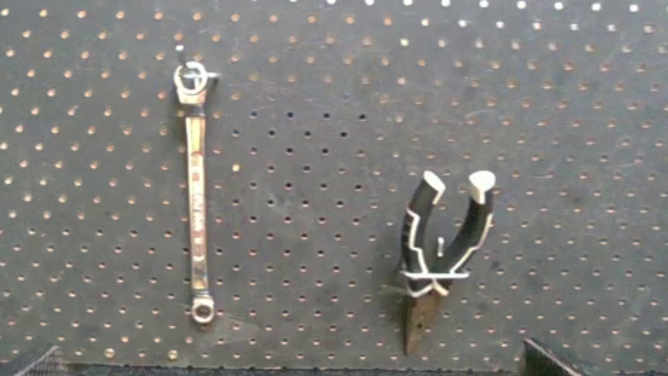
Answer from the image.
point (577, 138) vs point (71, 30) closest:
point (71, 30)
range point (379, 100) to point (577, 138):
149 mm
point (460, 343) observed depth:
391 mm
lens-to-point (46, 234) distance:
330 mm
